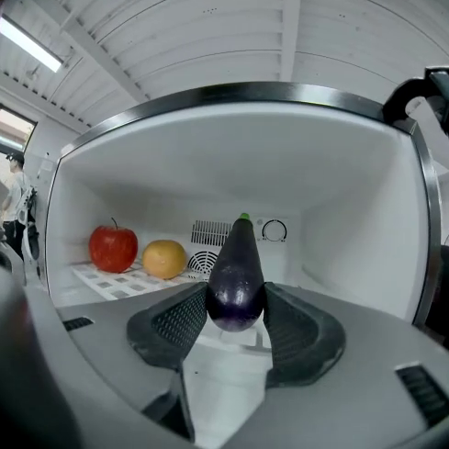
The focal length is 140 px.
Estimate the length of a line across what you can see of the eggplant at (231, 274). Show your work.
Real span ~ 4.1 cm
Opposite edges: (210, 274), (262, 274)
Apparent span = 262 - 210 = 52 px
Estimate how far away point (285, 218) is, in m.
0.24
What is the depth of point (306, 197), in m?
0.17
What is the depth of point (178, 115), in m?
0.07
